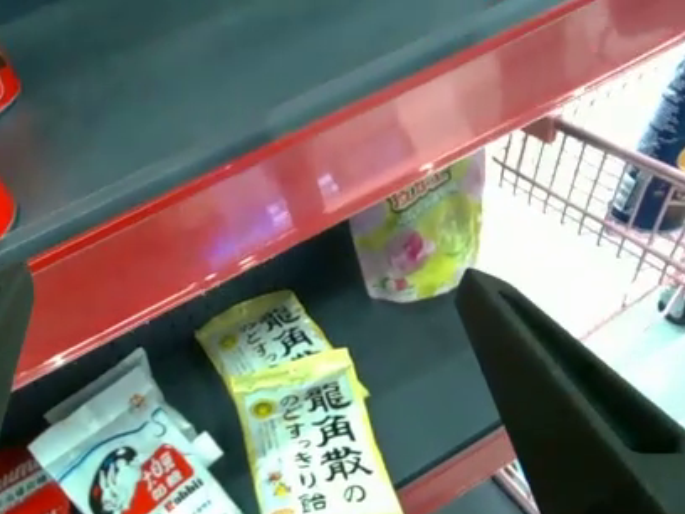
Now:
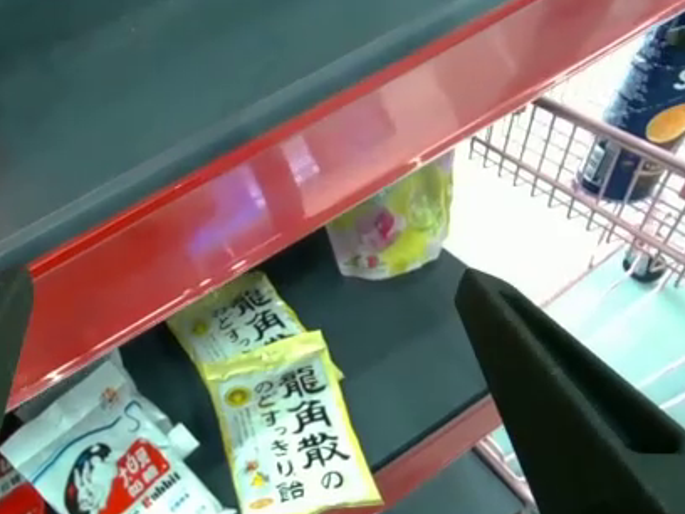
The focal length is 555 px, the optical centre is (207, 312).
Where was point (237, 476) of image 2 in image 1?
[259, 486]
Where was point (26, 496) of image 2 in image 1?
[51, 494]
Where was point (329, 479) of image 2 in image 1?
[352, 493]
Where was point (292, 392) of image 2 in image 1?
[318, 406]
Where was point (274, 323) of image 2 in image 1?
[301, 340]
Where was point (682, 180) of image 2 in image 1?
out of view
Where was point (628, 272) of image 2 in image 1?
[663, 313]
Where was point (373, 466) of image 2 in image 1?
[396, 483]
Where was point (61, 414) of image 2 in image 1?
[90, 416]
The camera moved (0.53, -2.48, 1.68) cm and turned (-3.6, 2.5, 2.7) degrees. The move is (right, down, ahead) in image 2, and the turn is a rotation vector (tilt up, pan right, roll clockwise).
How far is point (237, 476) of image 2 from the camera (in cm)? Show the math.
Same point in image 1: (259, 486)
Lens distortion: small
Without the rotation = (259, 486) rotated by (3.6, -2.5, -2.7) degrees = (241, 446)
Parallax in y = 446 - 476 = -30 px
Pixels from centre = 446 - 312 = 134 px
Depth = (focal length * move down - pixels from centre * move ahead) / parallax = (555 * (-2.48) - 134 * 1.68) / (-30) = (-1376.4 - 225.12) / (-30) = -1601.52 / (-30) = 53.4 cm
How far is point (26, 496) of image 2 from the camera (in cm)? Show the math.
Same point in image 1: (51, 494)
Lens distortion: small
Without the rotation = (51, 494) rotated by (3.6, -2.5, -2.7) degrees = (36, 466)
Parallax in y = 466 - 496 = -30 px
Pixels from centre = 466 - 312 = 154 px
Depth = (focal length * move down - pixels from centre * move ahead) / parallax = (555 * (-2.48) - 154 * 1.68) / (-30) = (-1376.4 - 258.72) / (-30) = -1635.12 / (-30) = 54.5 cm
